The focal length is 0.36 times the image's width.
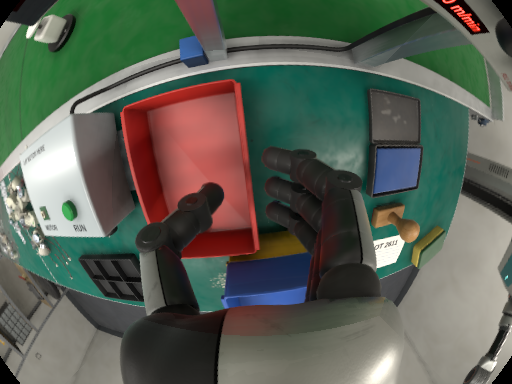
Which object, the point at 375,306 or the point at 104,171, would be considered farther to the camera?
the point at 104,171

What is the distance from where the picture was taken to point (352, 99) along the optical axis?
18.2 centimetres

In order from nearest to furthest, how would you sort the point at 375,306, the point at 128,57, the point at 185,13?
the point at 375,306, the point at 185,13, the point at 128,57

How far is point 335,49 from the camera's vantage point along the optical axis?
0.153m

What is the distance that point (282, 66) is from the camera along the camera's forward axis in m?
0.167

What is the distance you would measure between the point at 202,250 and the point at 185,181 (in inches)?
3.26

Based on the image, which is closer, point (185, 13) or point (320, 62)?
point (185, 13)

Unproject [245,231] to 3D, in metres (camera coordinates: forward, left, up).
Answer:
(0.228, 0.013, -0.050)

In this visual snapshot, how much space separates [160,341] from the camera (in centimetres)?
2.8

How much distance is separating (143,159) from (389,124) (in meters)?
0.307

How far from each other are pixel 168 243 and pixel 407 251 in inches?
17.28

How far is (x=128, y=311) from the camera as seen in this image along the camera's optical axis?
1449 mm

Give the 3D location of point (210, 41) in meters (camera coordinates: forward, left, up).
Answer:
(0.111, 0.037, 0.123)

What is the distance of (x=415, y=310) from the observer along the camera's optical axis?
1.296 meters

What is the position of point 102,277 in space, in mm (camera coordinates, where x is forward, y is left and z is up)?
(253, 316, -176)

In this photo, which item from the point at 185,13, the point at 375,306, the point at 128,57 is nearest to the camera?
the point at 375,306

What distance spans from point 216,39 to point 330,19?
16.3 centimetres

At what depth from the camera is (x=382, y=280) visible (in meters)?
1.465

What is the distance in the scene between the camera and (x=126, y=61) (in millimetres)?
148

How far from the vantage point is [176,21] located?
13.7 cm

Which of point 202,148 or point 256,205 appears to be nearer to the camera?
point 202,148

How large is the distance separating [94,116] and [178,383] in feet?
0.733

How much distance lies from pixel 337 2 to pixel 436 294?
8.016 ft
